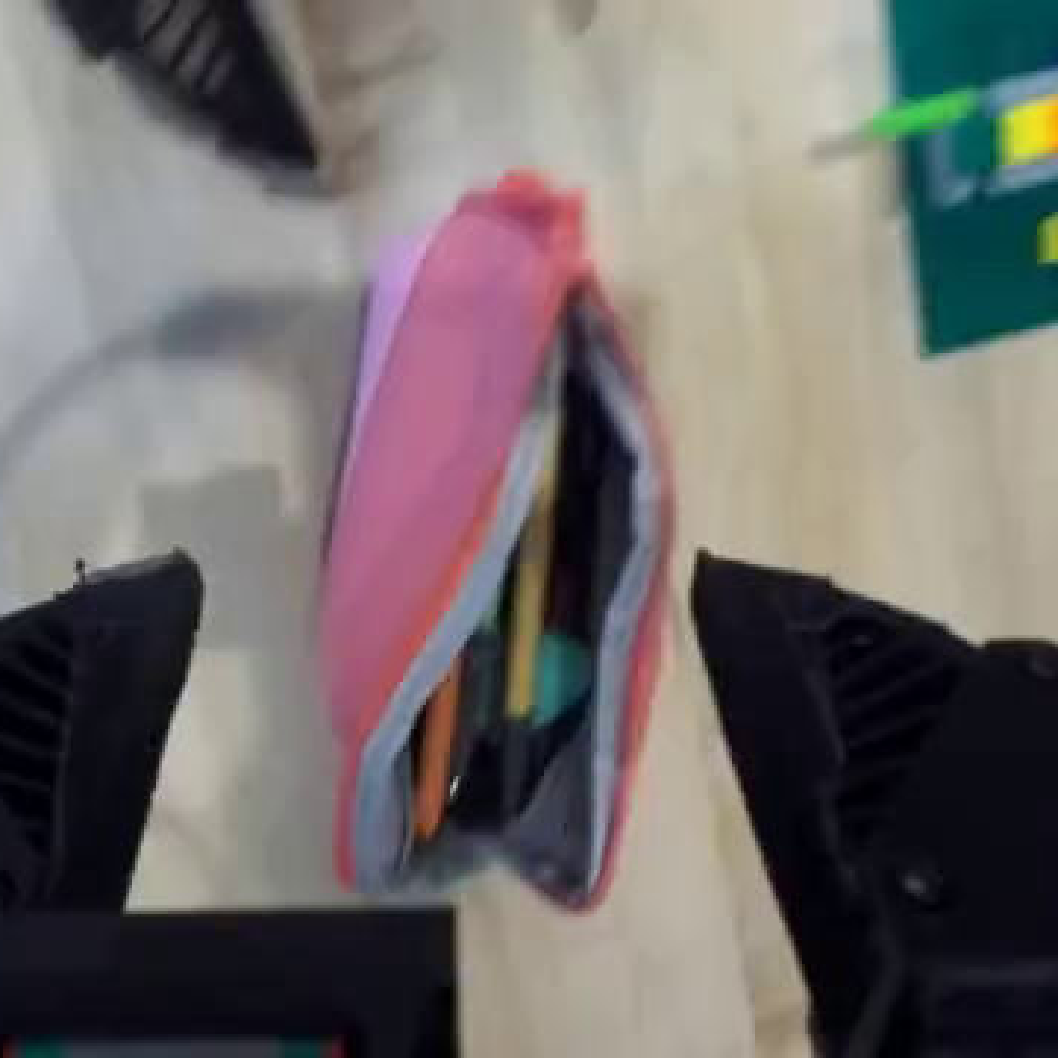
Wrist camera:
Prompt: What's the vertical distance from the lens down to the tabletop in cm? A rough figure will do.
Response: Approximately 38 centimetres

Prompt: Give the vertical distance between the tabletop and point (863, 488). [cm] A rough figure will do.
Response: Approximately 0 centimetres

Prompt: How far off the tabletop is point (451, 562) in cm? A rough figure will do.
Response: Approximately 9 centimetres

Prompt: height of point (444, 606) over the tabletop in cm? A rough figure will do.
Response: Approximately 9 centimetres

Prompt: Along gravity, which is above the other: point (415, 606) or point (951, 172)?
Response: Point (415, 606)

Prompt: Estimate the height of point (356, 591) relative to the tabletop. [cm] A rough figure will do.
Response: Approximately 5 centimetres

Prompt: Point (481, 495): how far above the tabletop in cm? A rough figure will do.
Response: Approximately 9 centimetres

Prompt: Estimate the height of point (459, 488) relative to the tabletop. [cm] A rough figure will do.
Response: Approximately 8 centimetres

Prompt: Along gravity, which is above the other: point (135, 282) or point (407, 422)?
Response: Point (407, 422)

